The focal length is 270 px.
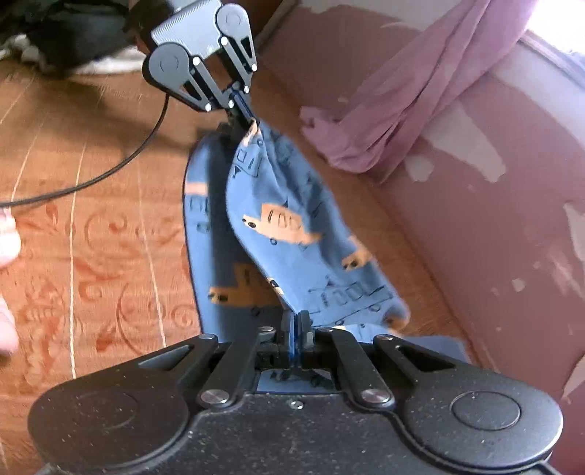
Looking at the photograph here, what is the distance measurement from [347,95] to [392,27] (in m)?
0.289

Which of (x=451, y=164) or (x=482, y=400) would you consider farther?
(x=451, y=164)

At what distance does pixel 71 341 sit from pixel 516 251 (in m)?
0.652

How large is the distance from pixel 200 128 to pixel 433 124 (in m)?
0.509

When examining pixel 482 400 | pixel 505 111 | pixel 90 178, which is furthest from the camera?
pixel 505 111

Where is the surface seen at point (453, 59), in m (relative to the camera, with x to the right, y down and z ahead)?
(0.336, -0.422, 0.414)

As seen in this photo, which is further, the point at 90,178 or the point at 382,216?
the point at 382,216

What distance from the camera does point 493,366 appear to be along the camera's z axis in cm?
43.0

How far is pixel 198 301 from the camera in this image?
0.208m

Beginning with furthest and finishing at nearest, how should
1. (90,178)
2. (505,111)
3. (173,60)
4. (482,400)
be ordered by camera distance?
(505,111)
(90,178)
(173,60)
(482,400)

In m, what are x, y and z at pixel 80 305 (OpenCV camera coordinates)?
(-0.151, 0.036, 0.146)

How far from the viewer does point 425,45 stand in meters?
0.458

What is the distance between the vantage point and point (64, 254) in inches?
6.16

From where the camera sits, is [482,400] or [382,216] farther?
[382,216]

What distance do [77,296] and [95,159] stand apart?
16.5 centimetres

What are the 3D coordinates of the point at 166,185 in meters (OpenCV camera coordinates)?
(-0.142, -0.074, 0.268)

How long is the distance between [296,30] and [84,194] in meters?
1.138

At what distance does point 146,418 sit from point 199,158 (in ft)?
1.023

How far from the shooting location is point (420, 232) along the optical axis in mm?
578

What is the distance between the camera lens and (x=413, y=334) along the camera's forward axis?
0.361 m

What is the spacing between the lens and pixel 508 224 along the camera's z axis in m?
0.434

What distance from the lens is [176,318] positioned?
188 mm

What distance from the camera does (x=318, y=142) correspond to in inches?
23.51
